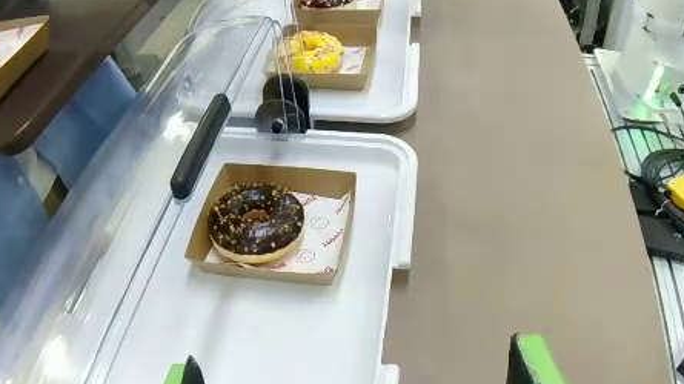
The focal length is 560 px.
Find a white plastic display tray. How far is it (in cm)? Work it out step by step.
Position in the image: (288, 352)
Endpoints: (113, 327), (380, 354)
Span in pixels = √((380 − 113)² + (354 − 327)²) = 268 px
Physical span ≈ 23.4 cm
Depth = focal length × physical span / span in pixels = 560 × 23.4 / 268 = 48.9 cm
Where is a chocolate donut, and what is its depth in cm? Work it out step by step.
Position in the image: (254, 220)
Endpoints: (208, 224), (303, 224)
Span in pixels = 303 − 208 = 95 px
Physical span ≈ 9.5 cm
Depth = focal length × physical span / span in pixels = 560 × 9.5 / 95 = 56.0 cm
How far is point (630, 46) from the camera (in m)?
0.88
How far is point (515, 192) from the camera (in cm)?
62.6
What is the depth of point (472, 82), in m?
0.79
